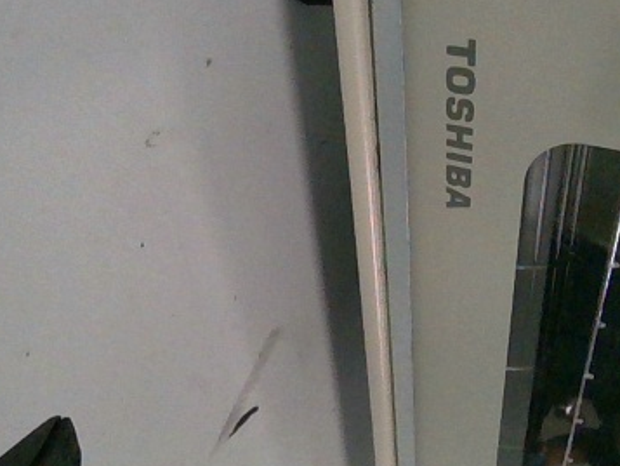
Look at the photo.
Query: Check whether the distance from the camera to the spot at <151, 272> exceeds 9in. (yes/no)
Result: No
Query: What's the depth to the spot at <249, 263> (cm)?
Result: About 19.2cm
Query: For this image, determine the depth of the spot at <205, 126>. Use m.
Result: About 0.162m
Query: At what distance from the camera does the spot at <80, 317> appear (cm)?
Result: About 14.2cm
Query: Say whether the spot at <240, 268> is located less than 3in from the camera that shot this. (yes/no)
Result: No
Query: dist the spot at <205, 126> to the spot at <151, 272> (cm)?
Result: About 3.6cm
